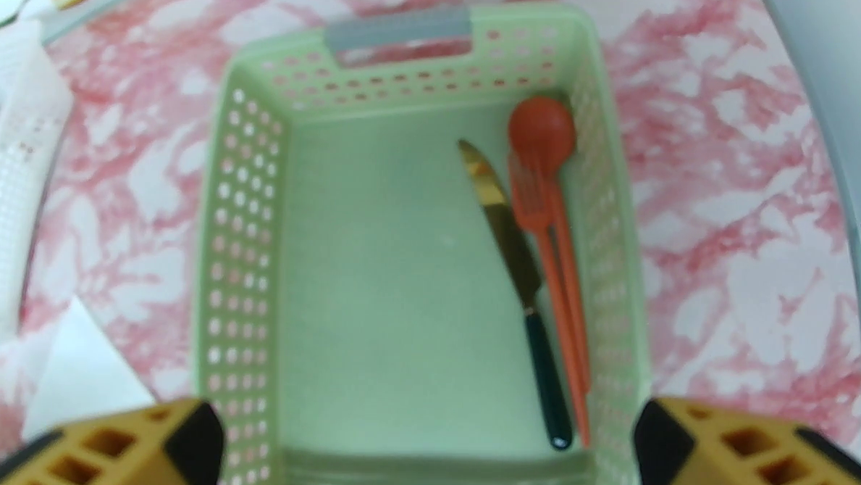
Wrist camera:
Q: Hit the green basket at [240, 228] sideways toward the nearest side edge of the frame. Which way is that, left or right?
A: left
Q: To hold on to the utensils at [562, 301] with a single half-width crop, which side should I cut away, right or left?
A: left
